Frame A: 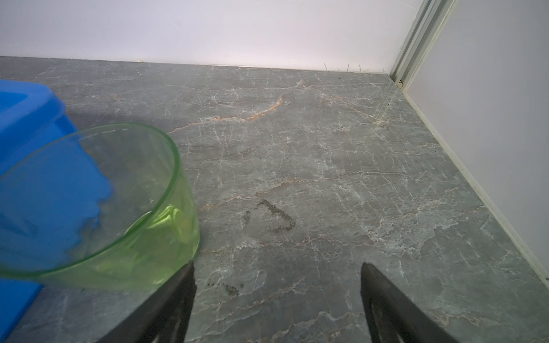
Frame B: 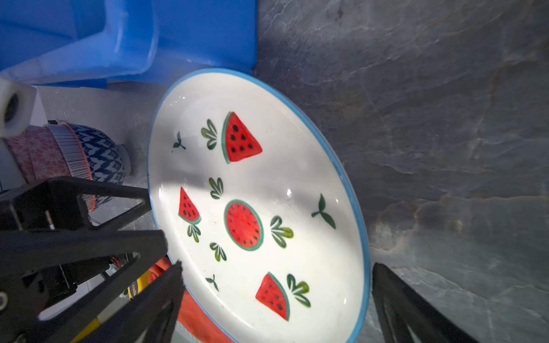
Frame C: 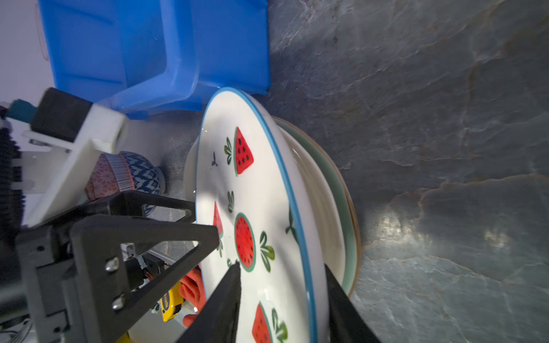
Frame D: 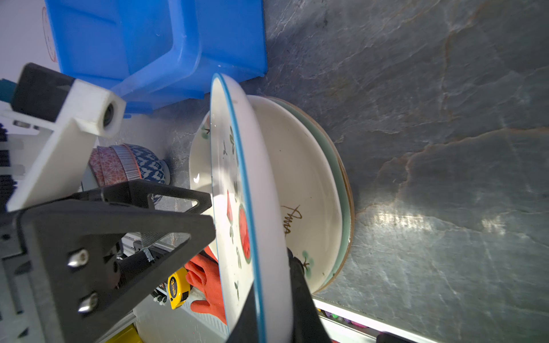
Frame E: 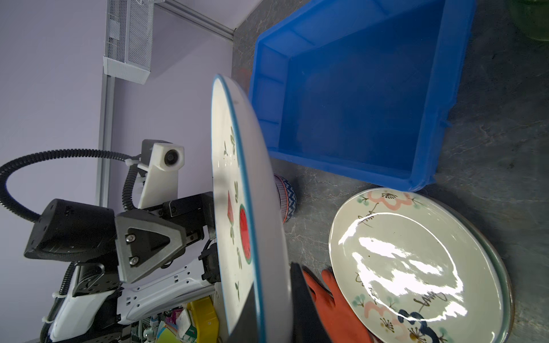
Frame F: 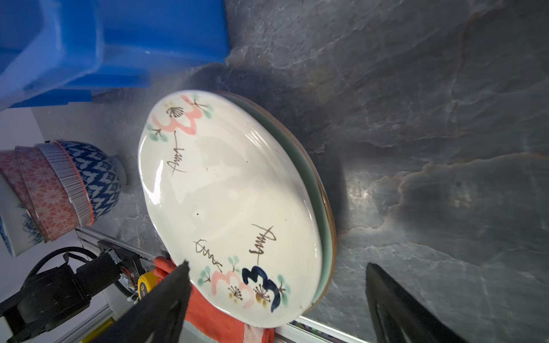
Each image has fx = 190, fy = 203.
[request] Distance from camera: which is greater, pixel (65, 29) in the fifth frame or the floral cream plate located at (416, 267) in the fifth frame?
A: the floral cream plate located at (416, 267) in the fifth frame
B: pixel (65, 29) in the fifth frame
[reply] B
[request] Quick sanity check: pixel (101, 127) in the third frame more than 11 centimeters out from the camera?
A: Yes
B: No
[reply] A
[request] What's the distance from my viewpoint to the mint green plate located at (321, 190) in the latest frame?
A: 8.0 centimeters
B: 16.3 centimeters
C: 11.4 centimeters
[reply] C
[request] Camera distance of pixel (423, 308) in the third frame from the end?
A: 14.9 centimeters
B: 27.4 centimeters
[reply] A
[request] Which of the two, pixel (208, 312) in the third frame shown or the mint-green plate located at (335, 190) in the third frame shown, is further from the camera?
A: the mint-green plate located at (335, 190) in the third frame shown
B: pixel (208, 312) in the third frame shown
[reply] A
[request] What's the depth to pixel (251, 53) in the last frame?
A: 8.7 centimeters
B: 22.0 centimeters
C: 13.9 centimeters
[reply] C
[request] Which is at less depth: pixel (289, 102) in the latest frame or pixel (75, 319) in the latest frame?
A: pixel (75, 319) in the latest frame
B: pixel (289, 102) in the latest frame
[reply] B
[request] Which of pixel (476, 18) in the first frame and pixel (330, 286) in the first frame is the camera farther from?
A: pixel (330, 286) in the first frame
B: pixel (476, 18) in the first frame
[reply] B
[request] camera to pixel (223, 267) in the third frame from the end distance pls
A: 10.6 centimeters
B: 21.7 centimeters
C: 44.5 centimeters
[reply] B
